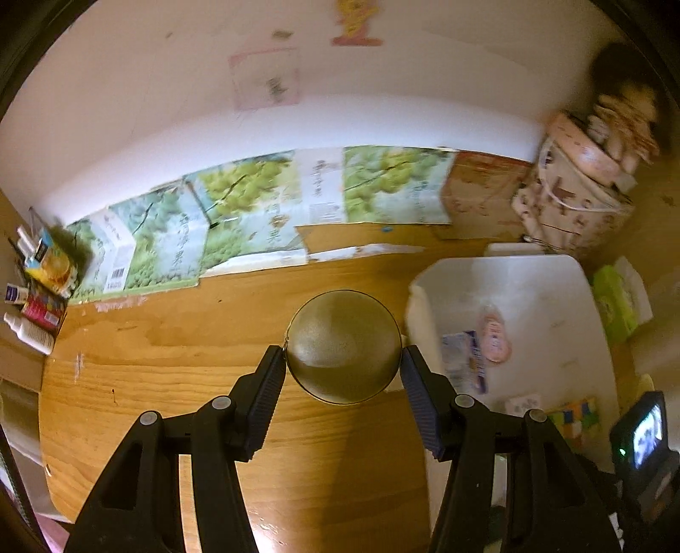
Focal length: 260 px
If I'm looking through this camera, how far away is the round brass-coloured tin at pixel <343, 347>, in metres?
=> The round brass-coloured tin at pixel <343, 347> sits about 0.105 m away.
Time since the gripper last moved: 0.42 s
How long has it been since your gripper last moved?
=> It has been 0.42 s since my gripper last moved.
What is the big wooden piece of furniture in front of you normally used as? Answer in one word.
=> Table
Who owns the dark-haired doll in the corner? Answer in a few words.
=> I can't tell from the photo.
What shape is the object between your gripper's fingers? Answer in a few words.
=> It looks round.
